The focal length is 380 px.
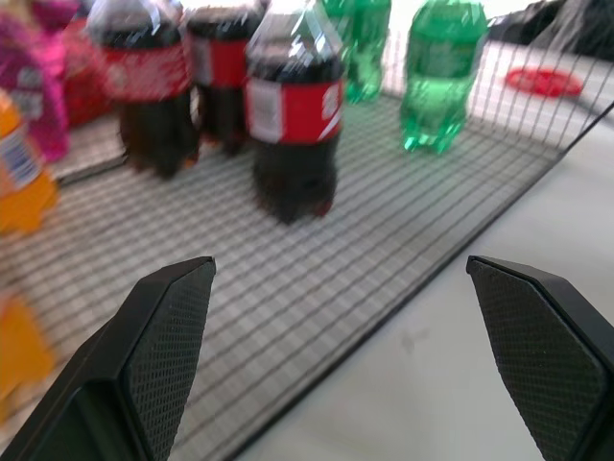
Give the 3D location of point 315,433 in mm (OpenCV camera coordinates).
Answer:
(4, 87, 163)

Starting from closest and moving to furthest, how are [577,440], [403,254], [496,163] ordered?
[577,440] → [403,254] → [496,163]

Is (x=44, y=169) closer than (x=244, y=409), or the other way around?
(x=244, y=409)

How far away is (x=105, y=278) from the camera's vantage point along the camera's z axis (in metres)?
0.23

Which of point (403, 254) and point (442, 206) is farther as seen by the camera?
point (442, 206)

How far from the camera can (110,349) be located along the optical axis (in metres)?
0.06

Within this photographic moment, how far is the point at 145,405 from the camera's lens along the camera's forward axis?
0.208 ft

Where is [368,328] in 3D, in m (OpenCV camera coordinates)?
(0.034, 0.052, 0.204)

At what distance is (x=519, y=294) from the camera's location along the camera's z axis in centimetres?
7.9

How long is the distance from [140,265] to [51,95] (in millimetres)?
189

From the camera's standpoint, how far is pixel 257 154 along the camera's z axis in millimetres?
244

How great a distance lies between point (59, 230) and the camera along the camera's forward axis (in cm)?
26.2

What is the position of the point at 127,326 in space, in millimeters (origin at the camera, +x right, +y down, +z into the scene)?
(-31, 16, 66)

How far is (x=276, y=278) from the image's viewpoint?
0.760 ft

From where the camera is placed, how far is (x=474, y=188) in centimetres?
30.9

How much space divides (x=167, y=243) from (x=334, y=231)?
0.11 m

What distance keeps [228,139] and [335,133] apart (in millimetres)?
124

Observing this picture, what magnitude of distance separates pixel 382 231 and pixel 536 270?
0.597 feet

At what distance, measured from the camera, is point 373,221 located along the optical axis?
274mm

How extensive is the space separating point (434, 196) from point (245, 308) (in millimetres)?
176

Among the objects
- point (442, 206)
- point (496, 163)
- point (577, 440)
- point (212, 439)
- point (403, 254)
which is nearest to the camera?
point (577, 440)

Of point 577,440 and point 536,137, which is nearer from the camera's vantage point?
point 577,440

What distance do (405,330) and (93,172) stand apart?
0.27 m
